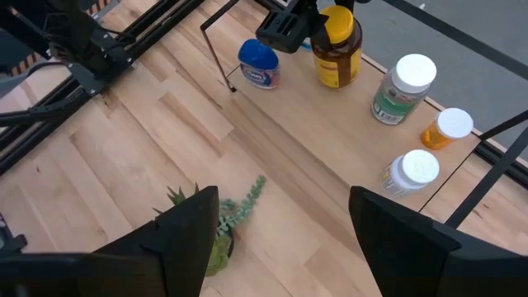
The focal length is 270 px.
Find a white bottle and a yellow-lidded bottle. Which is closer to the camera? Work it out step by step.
White bottle: at (413, 170), depth ≈ 33.0 cm
Yellow-lidded bottle: at (338, 61), depth ≈ 38.1 cm
Compare the depths: 33.0 < 38.1
Closer to the camera: white bottle
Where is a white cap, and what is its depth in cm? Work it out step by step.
Position in the image: (413, 75)
Edges: (404, 91), (424, 55)
Span in the image = √((424 - 404)² + (91 - 55)²) = 41 px
Real span ≈ 5.3 cm
Depth = focal length · real span / span in the image = 270 · 5.3 / 41 = 34.9 cm
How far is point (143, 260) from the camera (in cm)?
5.3
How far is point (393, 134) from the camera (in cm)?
44.3
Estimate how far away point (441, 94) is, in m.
1.319
